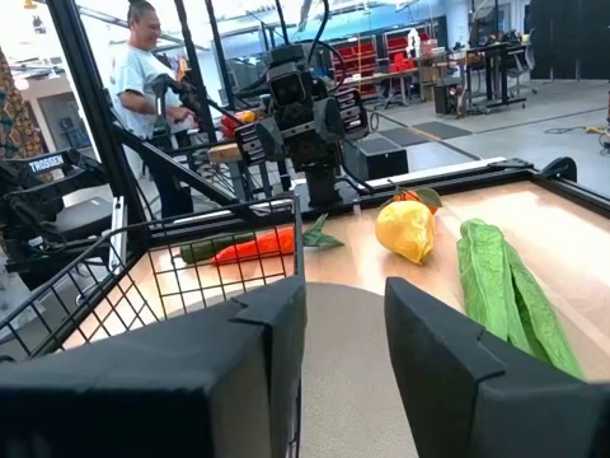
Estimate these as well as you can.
Operator: distance from the surface at (362, 359) to the surface at (290, 363)?
Robot: About 0.32 meters
Operator: Does the surface at (290, 363) lie farther from the camera than the surface at (408, 112)?
Robot: No
Operator: Work out how far the surface at (362, 359) is from the camera's viewpoint.
Robot: About 0.38 meters
Operator: Give me the direct distance from the surface at (580, 135) to the surface at (395, 223).
Robot: About 3.78 meters
Operator: Say whether the surface at (603, 62) sits closer to the lens than the surface at (395, 223) does.
Robot: No
Operator: The surface at (561, 65) — depth?
Robot: About 4.69 meters
Operator: Measure the straight-line distance from the surface at (408, 112) to the surface at (603, 62).
Robot: About 2.06 meters
